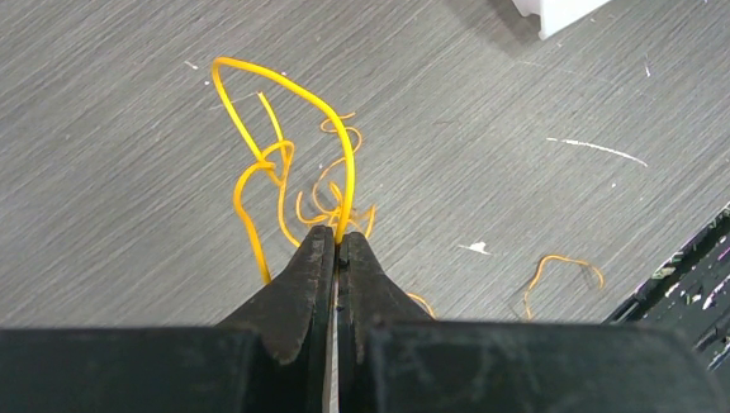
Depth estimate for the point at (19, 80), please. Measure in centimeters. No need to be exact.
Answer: It's 37cm away.
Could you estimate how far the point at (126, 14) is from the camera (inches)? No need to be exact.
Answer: 15in, roughly.
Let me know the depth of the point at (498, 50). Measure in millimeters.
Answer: About 412mm from the camera.
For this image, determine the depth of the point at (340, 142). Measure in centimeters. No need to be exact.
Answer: It's 40cm away.
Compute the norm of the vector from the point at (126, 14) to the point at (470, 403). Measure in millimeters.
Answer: Looks like 424mm.
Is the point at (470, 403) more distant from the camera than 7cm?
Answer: no
